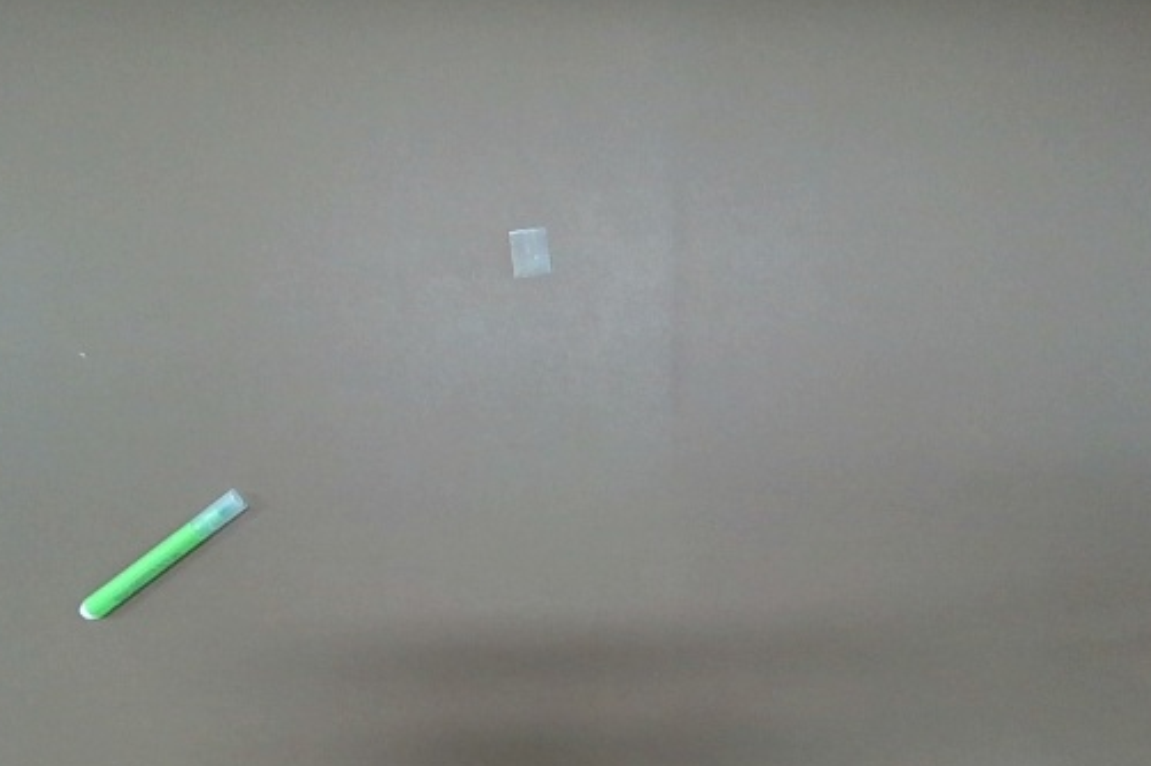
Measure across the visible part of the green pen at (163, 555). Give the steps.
Physical span: about 13.3 cm
Endpoints: (82, 617), (242, 497)
Span in the image = sqrt((242 - 82)^2 + (617 - 497)^2) = 200 px
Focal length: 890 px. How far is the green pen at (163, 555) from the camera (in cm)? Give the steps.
Depth = focal length * physical span / span in the image = 890 * 13.3 / 200 = 59.2 cm
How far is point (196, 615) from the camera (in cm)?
59.5
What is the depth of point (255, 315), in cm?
57.9
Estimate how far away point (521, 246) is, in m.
0.57
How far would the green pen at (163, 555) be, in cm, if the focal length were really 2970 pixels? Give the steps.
Depth = focal length * physical span / span in the image = 2970 * 13.3 / 200 = 197.5 cm
